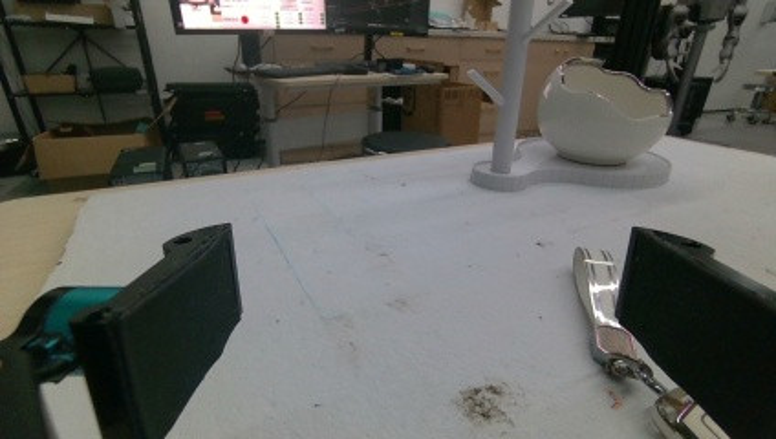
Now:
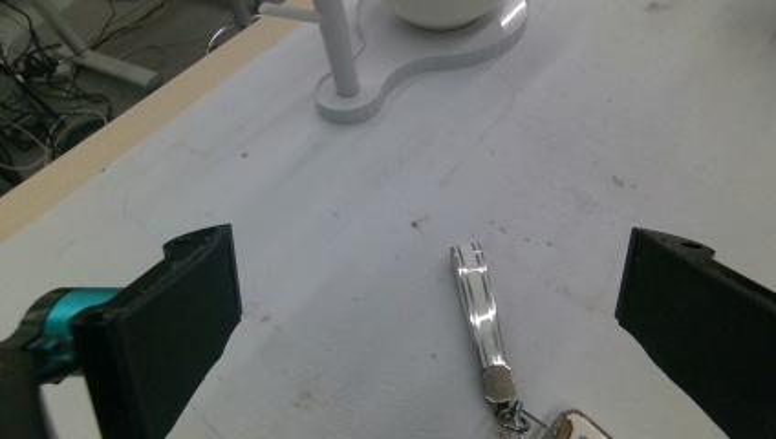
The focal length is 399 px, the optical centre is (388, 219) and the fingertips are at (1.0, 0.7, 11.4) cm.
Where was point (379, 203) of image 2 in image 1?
[509, 228]
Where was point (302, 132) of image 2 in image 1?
[453, 185]
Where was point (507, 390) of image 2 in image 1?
[625, 347]
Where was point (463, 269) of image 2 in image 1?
[589, 260]
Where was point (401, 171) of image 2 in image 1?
[534, 218]
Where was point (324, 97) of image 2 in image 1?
[480, 168]
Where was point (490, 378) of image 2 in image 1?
[604, 335]
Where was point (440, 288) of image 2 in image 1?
[557, 281]
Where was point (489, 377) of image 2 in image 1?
[603, 334]
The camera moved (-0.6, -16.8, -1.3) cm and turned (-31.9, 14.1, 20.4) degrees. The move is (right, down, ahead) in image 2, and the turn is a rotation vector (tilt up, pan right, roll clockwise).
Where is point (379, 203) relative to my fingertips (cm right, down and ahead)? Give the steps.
In image 1: (509, 228)
Lens distortion: small
With the camera's turn undone = (509, 228) rotated by (31.9, -14.1, -20.4) degrees = (370, -42)
Parallax in y = -42 − 203 = -245 px
Pixels from centre = -42 − 219 = -261 px
Depth = (focal length × move down − pixels from centre × move ahead) / parallax = (399 × (-16.8) − (-261) × (-1.3)) / (-245) = (-6703.2 − 339.3) / (-245) = -7042.5 / (-245) = 28.7 cm
Right of the camera = (x − centre x) × depth / focal length = (379 − 388) × 28.7 / 399 = -0.6 cm
Down from the camera = (y − centre y) × depth / focal length = (203 − 219) × 28.7 / 399 = -1.2 cm
Offset = (right, down, depth) − fingertips = (-0.6, -1.2, 28.7) − (1.0, 0.7, 11.4) = (-1.6, -1.9, 17.3) cm
If I closed now, would that point be between the fingertips? no
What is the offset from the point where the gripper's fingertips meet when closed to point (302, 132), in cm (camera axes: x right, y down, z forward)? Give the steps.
In image 1: (453, 185)
Lens distortion: small
With the camera's turn undone = (453, 185) rotated by (31.9, -14.1, -20.4) degrees = (290, -82)
Parallax in y = -82 − 132 = -214 px
Pixels from centre = -82 − 219 = -301 px
Depth = (focal length × move down − pixels from centre × move ahead) / parallax = (399 × (-16.8) − (-301) × (-1.3)) / (-214) = (-6703.2 − 391.3) / (-214) = -7094.5 / (-214) = 33.2 cm
Right of the camera = (x − centre x) × depth / focal length = (302 − 388) × 33.2 / 399 = -7.2 cm
Down from the camera = (y − centre y) × depth / focal length = (132 − 219) × 33.2 / 399 = -7.2 cm
Offset = (right, down, depth) − fingertips = (-7.2, -7.2, 33.2) − (1.0, 0.7, 11.4) = (-8.2, -7.9, 21.8) cm
If I closed now, would that point be between the fingertips? no
